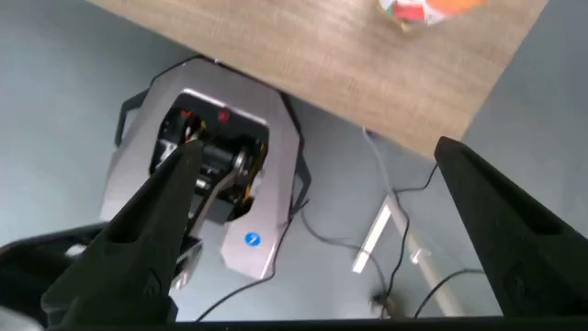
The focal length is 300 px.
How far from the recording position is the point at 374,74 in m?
0.281

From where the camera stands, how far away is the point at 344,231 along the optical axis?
3.464 ft

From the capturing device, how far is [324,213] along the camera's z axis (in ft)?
3.434

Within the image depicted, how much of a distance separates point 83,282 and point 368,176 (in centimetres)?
99.4

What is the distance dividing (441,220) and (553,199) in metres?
0.388

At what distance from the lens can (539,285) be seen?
0.068 m

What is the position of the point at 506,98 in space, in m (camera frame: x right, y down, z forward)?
(0.683, -0.209, 0.951)

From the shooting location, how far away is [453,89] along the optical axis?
0.279m

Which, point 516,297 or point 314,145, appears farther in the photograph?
point 314,145

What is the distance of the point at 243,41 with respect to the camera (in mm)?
286

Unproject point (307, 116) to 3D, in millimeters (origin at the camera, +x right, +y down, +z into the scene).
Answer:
(47, -154, 967)

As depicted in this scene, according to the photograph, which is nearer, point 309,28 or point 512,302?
point 512,302

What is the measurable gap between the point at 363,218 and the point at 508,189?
0.998 metres

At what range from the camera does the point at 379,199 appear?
40.51 inches

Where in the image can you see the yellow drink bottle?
[423,9]

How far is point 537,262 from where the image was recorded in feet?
0.223

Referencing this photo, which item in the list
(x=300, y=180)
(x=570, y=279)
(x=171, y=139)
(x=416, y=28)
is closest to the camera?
(x=570, y=279)

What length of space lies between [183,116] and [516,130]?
103.0 centimetres
